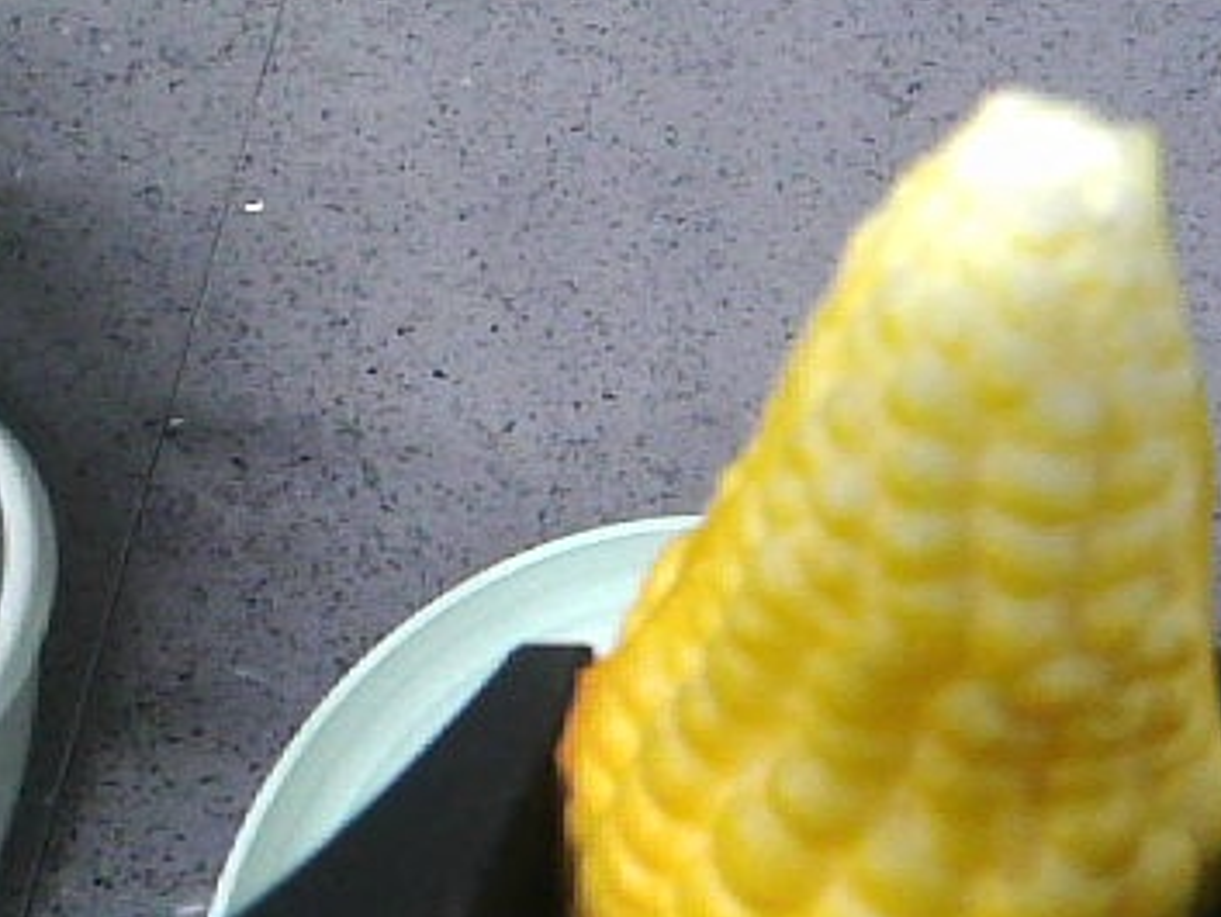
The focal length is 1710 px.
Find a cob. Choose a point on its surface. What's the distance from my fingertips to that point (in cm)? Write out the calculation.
Where the fingertips would meet: at (869, 773), depth ≈ 12.0 cm
Cob: at (901, 769), depth ≈ 8.6 cm
Forward = object depth - fingertip depth = 8.6 - 12.0 = -3.4 cm
Right of the fingertips ≈ 0.2 cm
Down from the fingertips ≈ -0.9 cm
Distance = √(forward² + right² + down²) = √((-3.4)² + 0.2² + (-0.9)²) = 3.5 cm
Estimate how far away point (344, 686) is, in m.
0.360
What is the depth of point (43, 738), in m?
0.380
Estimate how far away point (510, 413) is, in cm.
41.6
